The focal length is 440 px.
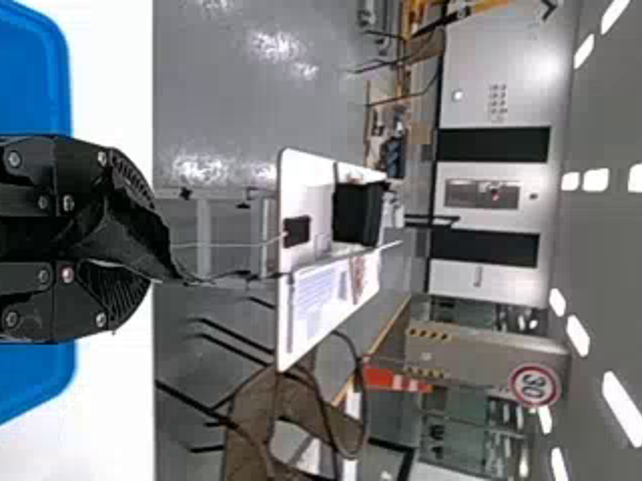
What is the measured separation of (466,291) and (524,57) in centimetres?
487.9

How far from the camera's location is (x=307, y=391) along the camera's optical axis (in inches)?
86.52

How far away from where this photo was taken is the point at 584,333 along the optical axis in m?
6.437

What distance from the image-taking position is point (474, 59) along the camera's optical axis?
29.573ft

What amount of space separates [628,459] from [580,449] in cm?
169.5

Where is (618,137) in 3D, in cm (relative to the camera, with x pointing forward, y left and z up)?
(563.3, -370.3, 129.3)

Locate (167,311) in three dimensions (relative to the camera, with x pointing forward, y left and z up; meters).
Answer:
(1.786, 0.648, -0.300)

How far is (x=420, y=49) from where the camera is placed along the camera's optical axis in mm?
4077

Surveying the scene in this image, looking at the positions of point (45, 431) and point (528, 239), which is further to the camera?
point (528, 239)

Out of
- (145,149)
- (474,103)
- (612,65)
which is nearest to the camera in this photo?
(145,149)

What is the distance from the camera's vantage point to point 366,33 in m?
4.185

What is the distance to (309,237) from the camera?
4.238 ft

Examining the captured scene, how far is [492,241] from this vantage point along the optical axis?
9459 mm

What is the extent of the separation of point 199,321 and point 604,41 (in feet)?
24.203

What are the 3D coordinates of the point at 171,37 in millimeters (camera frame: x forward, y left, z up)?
(1686, 599, 816)

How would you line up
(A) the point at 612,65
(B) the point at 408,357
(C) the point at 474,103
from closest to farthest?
(A) the point at 612,65 < (B) the point at 408,357 < (C) the point at 474,103

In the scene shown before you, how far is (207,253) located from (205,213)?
12.6 centimetres

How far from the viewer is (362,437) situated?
204.3 cm

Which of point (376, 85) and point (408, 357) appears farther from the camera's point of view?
point (408, 357)

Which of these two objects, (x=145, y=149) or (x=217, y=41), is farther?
(x=217, y=41)

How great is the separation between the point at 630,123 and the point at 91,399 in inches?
248.61

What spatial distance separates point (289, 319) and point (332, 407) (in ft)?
3.792

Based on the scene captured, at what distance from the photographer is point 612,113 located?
5.964 metres
